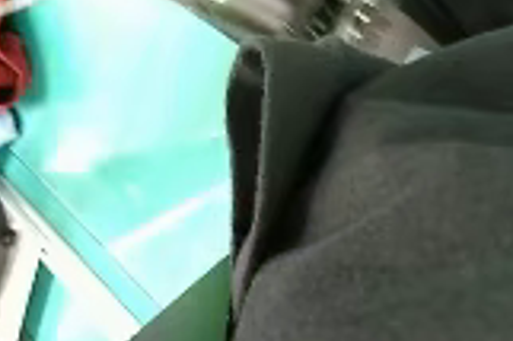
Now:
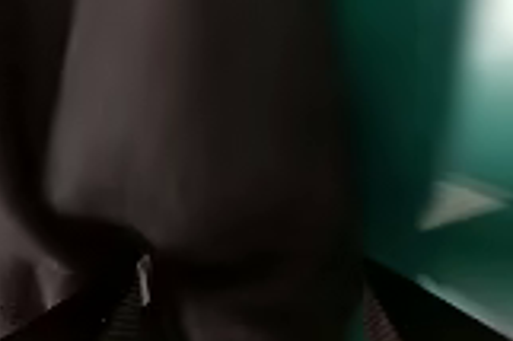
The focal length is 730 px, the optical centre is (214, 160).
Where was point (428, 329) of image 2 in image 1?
on the gripper
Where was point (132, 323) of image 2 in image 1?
on the gripper
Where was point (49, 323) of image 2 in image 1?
on the gripper
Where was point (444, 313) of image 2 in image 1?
on the gripper
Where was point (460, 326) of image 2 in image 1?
on the gripper
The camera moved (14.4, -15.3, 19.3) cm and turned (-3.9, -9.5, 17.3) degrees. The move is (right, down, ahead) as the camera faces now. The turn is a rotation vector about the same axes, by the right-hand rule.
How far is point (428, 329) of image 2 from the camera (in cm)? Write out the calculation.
Same point in image 1: it moves with the camera, so can't triangulate
Depth ≈ 12.4 cm
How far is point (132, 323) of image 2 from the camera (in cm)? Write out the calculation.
Same point in image 1: it moves with the camera, so can't triangulate
Depth ≈ 14.6 cm
